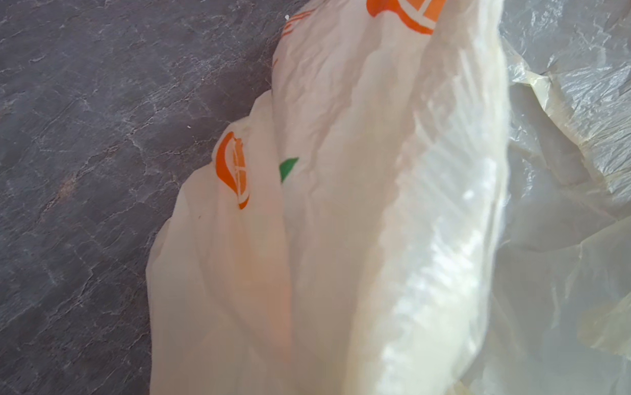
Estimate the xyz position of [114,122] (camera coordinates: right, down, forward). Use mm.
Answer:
(-188, -67, 337)

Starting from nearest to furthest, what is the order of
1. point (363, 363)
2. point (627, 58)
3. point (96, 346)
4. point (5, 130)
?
1. point (363, 363)
2. point (627, 58)
3. point (96, 346)
4. point (5, 130)

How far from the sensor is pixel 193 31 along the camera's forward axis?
380mm

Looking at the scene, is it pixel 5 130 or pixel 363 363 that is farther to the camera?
pixel 5 130

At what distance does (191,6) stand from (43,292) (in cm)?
29.8

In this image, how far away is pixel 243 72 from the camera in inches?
14.39

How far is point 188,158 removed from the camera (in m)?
0.33

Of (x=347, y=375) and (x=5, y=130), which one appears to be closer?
(x=347, y=375)

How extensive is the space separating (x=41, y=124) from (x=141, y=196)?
0.387ft

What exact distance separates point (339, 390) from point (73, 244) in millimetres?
298

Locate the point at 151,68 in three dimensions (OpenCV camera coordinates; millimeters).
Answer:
(-168, -126, 360)

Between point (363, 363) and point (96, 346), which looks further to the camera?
point (96, 346)

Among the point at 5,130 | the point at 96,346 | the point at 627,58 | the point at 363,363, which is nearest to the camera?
the point at 363,363

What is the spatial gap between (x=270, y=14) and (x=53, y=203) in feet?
0.91

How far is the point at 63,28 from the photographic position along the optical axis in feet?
1.21

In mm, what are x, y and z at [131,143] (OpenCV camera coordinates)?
(-168, -48, 331)

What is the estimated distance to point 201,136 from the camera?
1.107ft

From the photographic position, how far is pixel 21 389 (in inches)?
10.50

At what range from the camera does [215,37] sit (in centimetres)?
37.9

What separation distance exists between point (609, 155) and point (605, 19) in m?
0.08

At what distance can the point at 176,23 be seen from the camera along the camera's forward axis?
38.2 cm

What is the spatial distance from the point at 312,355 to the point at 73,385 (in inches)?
10.69

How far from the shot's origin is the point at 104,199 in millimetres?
312
